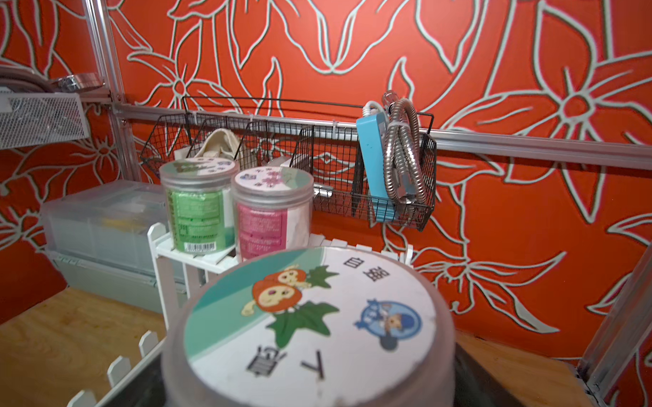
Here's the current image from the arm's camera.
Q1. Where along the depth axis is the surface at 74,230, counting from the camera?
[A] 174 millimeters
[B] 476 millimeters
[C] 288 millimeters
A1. [B]

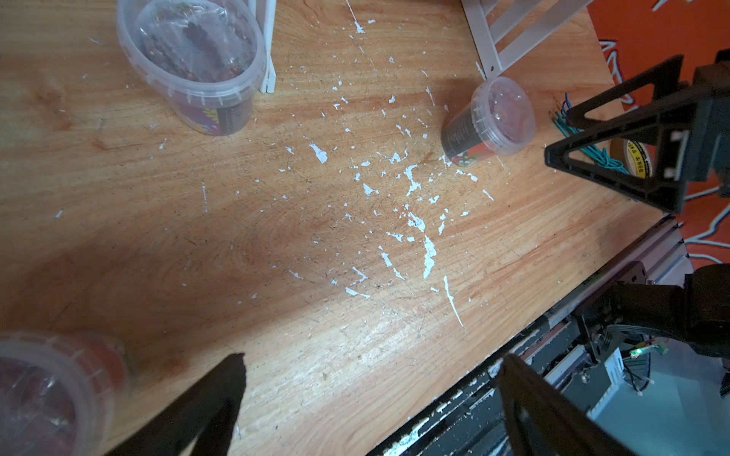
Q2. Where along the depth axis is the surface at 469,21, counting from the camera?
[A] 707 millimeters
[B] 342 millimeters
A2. [B]

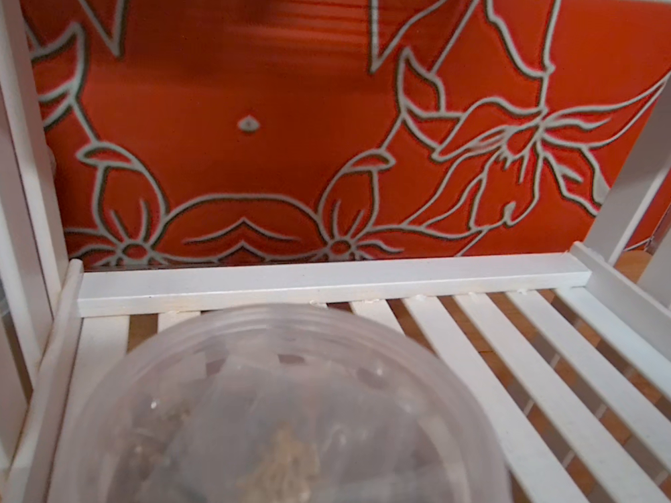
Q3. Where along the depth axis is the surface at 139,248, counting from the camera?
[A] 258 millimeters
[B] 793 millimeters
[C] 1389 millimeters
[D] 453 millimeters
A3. [D]

